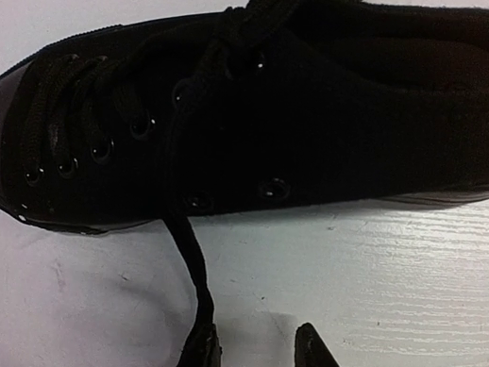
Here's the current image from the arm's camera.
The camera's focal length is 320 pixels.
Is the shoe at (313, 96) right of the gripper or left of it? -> Right.
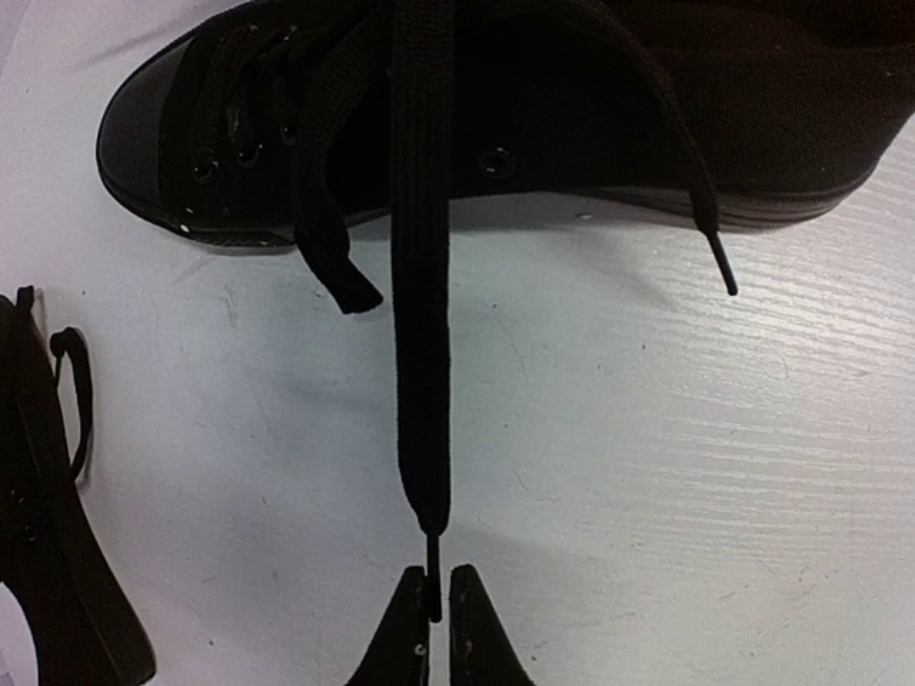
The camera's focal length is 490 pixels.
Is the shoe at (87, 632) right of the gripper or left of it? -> Left.
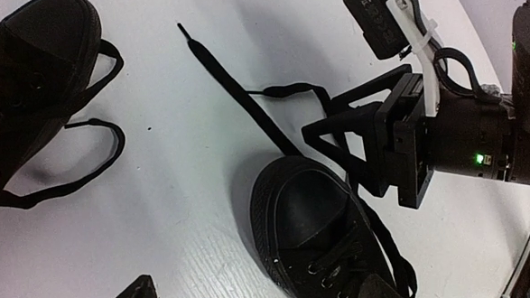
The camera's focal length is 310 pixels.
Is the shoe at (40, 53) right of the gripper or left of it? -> Left.
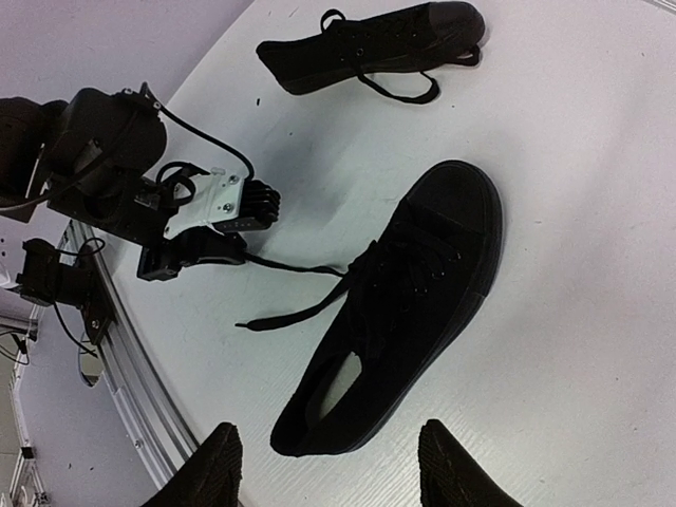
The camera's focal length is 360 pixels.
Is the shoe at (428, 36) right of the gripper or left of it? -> Right.
